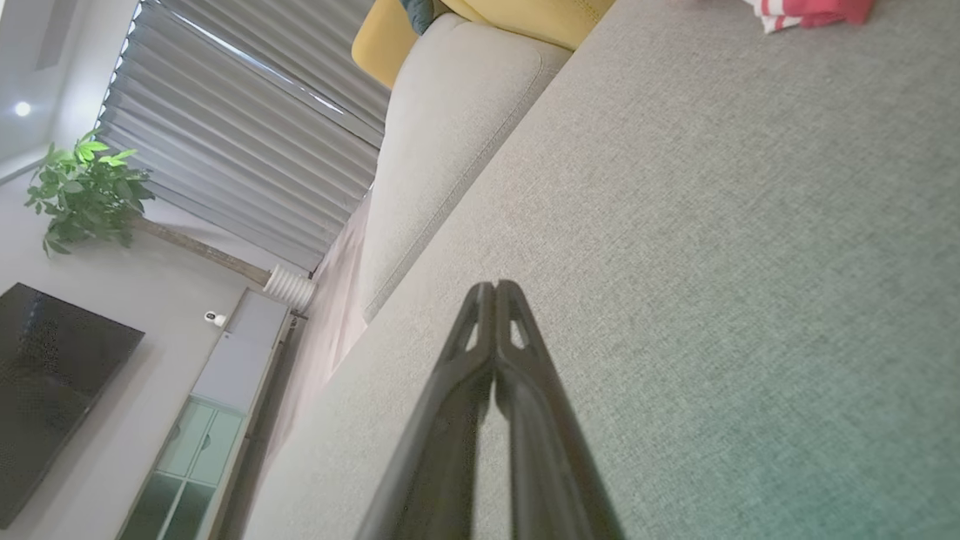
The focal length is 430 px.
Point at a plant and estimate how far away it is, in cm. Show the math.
Location: (85, 188)
Edge pixels: (40, 214), (148, 173)
Span in pixels = √((148 − 40)² + (214 − 173)²) = 116 px
Actual span ≈ 75.9 cm
Depth = focal length × actual span / span in pixels = 430 × 75.9 / 116 = 281.4 cm
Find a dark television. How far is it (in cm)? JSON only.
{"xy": [10, 401], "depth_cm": 196.1}
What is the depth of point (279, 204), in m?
4.000
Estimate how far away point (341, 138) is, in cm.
378.5
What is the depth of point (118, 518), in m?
1.916
